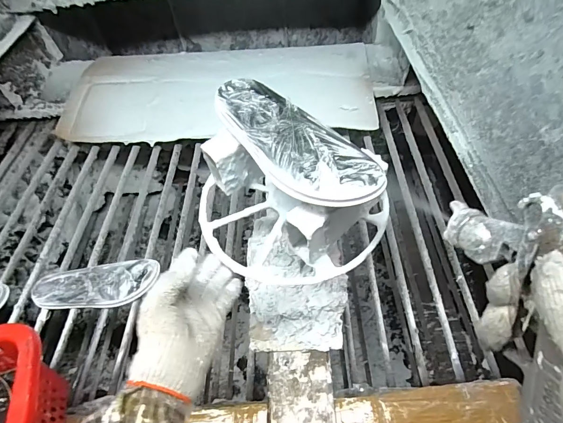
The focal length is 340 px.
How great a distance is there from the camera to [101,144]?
42.72 inches

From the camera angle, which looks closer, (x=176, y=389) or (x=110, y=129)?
(x=176, y=389)

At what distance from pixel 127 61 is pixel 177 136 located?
1.461 feet

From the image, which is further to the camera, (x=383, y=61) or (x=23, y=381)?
(x=383, y=61)

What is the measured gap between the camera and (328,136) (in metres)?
0.415

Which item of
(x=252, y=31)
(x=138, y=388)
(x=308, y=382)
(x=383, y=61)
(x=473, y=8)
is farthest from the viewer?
(x=252, y=31)

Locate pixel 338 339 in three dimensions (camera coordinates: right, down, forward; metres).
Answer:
(0.102, 0.227, 0.598)

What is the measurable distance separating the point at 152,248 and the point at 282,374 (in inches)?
17.91

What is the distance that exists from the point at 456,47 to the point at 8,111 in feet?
4.480

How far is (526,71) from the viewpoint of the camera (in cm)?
53.1

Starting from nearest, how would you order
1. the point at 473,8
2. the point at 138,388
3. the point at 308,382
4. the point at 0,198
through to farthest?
the point at 138,388, the point at 308,382, the point at 473,8, the point at 0,198

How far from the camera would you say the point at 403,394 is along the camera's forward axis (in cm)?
57.1

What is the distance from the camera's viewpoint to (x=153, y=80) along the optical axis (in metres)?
1.169

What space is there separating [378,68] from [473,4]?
489 mm

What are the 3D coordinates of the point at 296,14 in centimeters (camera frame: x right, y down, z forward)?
(7.3, -91.8, 158.6)

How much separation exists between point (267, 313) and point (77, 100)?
3.272ft

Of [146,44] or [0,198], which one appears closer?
[0,198]

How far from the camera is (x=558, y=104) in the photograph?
47.2cm

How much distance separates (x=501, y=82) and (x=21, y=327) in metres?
0.877

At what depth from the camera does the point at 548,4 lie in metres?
0.481

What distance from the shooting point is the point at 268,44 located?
66.80 inches

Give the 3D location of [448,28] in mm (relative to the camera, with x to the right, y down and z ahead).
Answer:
(386, -424, 767)

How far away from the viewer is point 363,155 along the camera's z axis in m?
0.395
